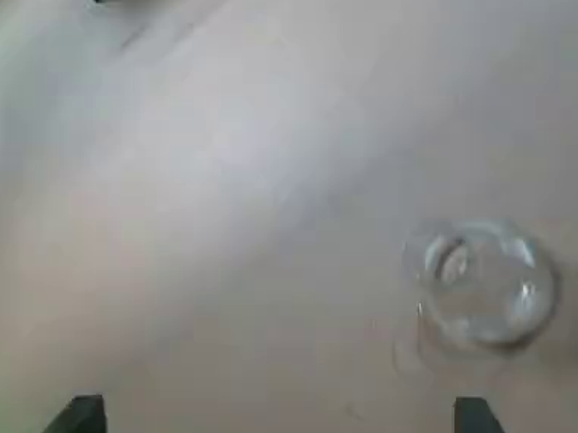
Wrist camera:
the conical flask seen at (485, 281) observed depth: 17.1 inches
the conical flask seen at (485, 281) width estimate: 4.0 inches
